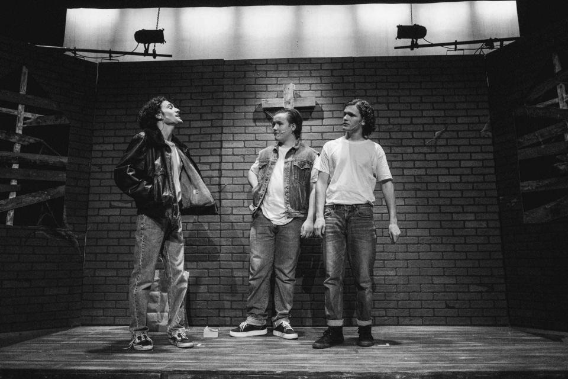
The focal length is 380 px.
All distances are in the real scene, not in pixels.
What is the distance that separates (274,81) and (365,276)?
2654mm

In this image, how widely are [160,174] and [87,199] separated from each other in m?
1.93

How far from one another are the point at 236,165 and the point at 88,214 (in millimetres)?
1796

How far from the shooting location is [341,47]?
4961 millimetres

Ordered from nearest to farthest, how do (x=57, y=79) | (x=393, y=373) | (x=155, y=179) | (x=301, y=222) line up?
(x=393, y=373) < (x=155, y=179) < (x=301, y=222) < (x=57, y=79)

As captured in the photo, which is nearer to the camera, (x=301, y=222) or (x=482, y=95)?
(x=301, y=222)

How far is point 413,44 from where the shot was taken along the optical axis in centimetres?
481

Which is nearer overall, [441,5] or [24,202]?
[24,202]

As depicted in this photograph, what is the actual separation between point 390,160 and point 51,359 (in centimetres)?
366

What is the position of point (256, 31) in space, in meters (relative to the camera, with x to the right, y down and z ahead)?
(-0.36, -2.07, 5.02)

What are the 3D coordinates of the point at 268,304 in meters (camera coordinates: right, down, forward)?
(-0.17, 1.24, 4.16)

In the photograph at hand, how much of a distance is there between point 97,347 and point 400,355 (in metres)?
2.35

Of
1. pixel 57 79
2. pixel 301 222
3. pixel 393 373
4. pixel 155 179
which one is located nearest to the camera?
pixel 393 373

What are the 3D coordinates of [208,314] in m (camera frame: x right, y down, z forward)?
(-0.82, 1.35, 4.16)

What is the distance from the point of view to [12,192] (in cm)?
394

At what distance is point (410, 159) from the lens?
441 centimetres

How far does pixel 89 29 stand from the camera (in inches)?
199

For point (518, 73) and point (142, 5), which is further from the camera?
point (142, 5)

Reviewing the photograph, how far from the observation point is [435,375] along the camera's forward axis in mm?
2270

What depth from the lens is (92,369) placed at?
2348mm

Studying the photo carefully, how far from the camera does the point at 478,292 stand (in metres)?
4.13

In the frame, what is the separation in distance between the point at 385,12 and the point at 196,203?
12.0 ft

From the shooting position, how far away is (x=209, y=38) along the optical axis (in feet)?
16.5
